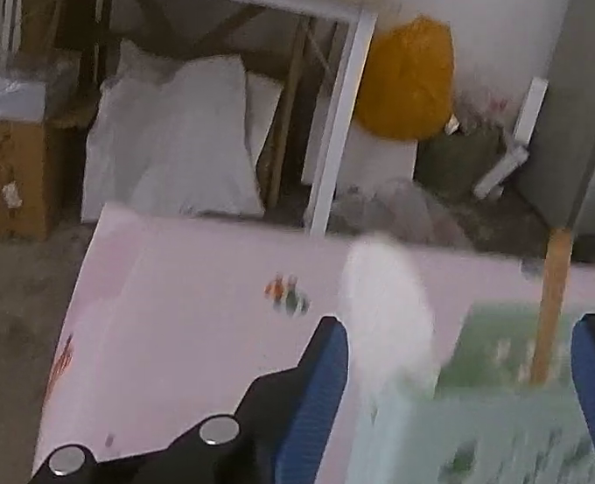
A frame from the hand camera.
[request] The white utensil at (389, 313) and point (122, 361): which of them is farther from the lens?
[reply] Point (122, 361).
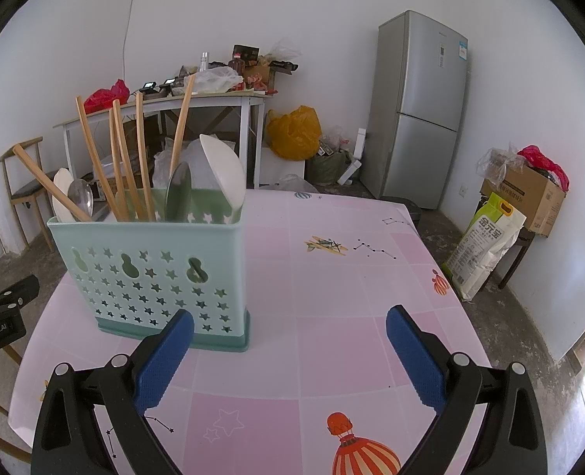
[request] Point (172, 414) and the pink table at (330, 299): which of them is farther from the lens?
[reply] The pink table at (330, 299).
